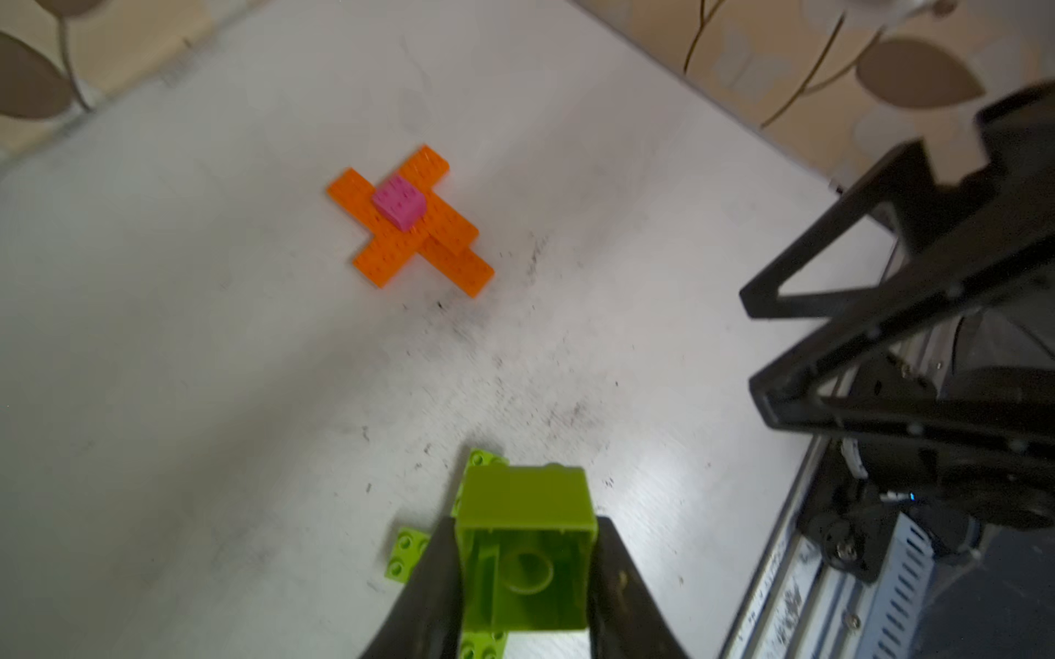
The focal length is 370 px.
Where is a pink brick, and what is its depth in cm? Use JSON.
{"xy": [397, 197], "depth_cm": 31.1}
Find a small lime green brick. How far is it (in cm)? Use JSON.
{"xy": [525, 527], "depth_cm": 8.3}
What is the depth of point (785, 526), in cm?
31.3
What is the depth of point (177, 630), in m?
0.250
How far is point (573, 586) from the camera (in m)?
0.091
